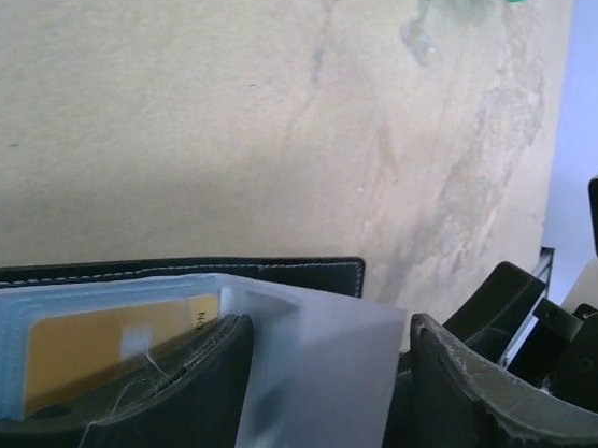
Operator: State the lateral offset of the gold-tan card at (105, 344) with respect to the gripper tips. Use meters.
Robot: Left by 0.059 m.
